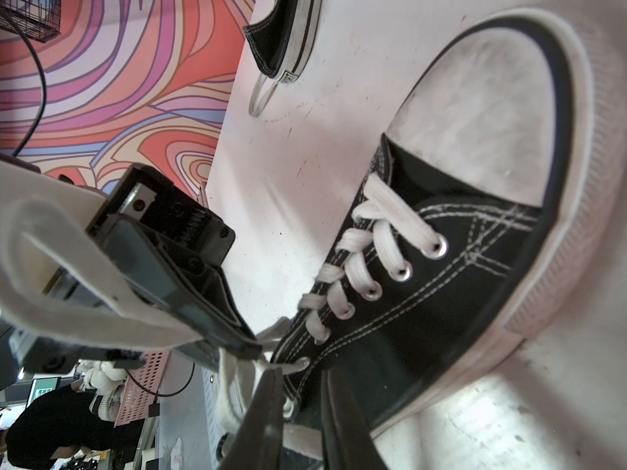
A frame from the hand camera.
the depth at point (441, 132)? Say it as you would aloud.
Nine centimetres
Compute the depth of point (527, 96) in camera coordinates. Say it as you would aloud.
Seven centimetres
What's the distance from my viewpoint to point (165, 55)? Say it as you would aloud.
Fifty centimetres
